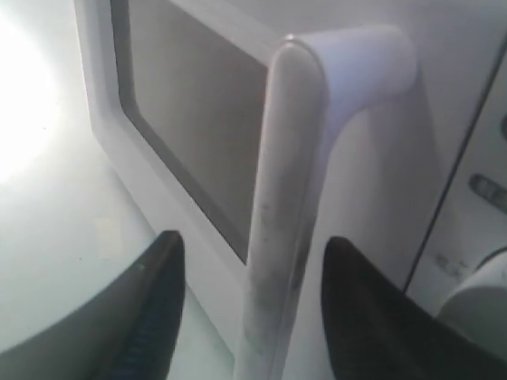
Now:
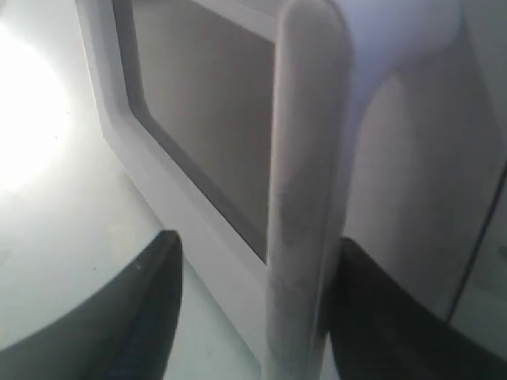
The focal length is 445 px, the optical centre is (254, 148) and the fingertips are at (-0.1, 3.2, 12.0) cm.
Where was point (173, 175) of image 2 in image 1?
[160, 174]
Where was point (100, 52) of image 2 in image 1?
[97, 50]
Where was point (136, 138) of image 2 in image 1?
[125, 136]
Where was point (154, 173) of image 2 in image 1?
[141, 171]
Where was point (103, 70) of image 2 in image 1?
[98, 66]
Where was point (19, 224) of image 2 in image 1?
[7, 213]
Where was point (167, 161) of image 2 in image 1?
[154, 160]
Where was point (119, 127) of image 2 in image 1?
[108, 123]
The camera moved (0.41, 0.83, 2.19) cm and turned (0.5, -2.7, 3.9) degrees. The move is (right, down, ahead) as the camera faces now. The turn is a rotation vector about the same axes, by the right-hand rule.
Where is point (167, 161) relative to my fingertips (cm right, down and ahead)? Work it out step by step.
Same point in image 1: (154, 160)
Lens distortion: small, but the parallax is too slight for a reliable depth
Depth by eye: about 28.9 cm
Right of the camera = (x - centre x) * depth / focal length = (167 - 254) * 28.9 / 445 = -5.7 cm
Down from the camera = (y - centre y) * depth / focal length = (161 - 148) * 28.9 / 445 = 0.8 cm
From the fingertips = (right, down, depth) - fingertips = (-5.7, 0.8, 28.9) - (-0.1, 3.2, 12.0) = (-5.6, -2.4, 16.9) cm
Between the fingers? no
